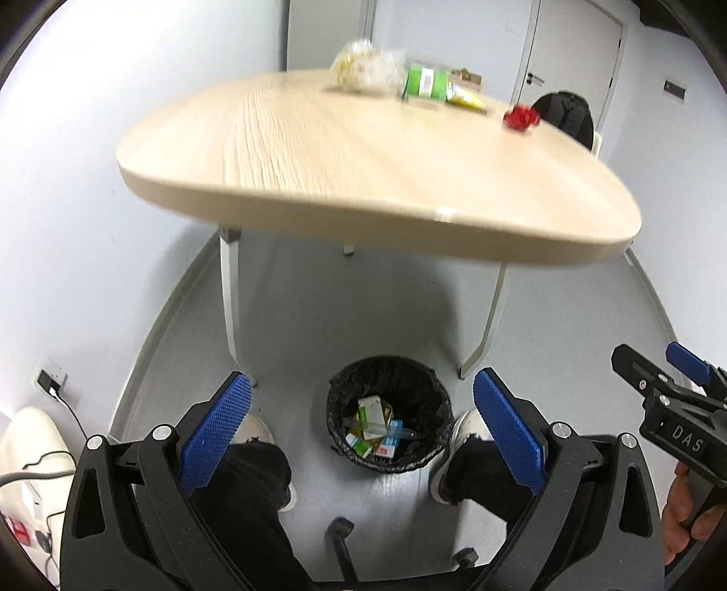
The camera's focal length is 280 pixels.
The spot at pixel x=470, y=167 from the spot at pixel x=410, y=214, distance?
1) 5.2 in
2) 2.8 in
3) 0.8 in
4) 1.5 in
2
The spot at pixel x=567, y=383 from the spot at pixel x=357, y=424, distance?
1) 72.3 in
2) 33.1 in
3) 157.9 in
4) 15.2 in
2
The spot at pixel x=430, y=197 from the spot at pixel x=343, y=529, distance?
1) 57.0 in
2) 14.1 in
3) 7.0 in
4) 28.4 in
4
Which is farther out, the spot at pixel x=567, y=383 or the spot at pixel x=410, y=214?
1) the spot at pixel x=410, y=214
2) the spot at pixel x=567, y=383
2
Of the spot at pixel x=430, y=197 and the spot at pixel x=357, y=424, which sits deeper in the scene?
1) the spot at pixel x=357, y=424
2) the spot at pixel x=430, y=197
1
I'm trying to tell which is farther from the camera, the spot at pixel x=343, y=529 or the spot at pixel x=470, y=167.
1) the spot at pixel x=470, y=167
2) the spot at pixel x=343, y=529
2
